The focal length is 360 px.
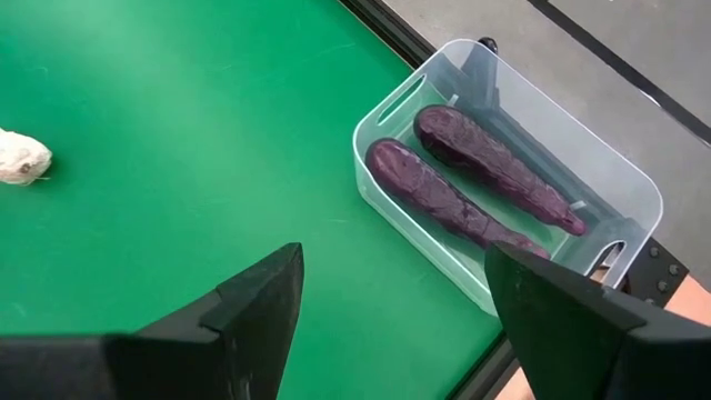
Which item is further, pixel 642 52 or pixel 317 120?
pixel 642 52

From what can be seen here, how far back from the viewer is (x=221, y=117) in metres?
0.328

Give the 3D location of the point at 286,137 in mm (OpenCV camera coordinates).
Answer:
(-63, -58, 328)

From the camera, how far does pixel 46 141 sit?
1.012ft

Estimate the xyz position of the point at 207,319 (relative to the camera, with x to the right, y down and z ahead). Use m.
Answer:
(-0.026, 0.021, 0.062)

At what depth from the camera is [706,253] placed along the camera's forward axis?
120.3cm

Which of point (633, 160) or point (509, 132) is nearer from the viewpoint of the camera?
point (509, 132)

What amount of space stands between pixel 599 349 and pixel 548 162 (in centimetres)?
28.7

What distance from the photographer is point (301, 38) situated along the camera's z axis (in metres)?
0.359

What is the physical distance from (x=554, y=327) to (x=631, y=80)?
68.59 inches

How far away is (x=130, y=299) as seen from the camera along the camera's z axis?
28.0 centimetres

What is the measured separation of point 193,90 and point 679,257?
5.051ft

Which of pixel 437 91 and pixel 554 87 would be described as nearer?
pixel 437 91

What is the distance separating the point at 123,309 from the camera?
10.92 inches

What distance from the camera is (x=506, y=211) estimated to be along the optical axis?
316 mm

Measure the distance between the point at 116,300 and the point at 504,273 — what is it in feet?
0.980

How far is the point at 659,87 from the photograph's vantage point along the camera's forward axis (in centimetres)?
138.5
